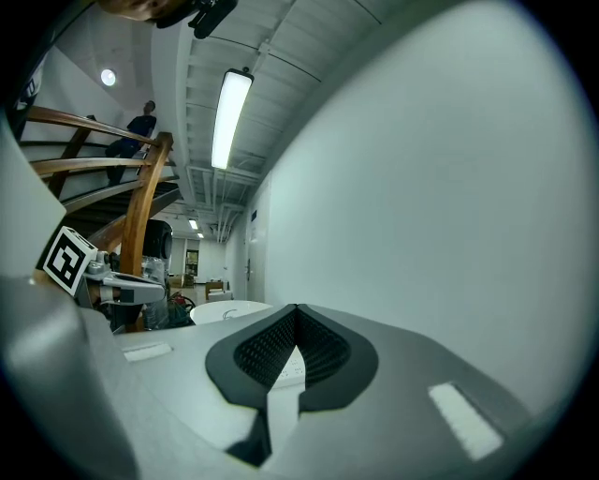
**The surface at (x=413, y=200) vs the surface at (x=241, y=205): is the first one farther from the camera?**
No

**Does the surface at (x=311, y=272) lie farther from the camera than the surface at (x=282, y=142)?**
No

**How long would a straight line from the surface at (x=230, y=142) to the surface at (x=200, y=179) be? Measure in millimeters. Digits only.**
1528

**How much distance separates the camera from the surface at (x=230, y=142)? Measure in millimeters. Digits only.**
1122

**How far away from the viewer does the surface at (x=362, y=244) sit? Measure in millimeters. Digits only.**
501

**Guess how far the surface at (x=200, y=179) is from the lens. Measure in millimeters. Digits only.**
2154

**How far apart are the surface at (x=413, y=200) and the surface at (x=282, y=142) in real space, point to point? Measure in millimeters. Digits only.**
1409

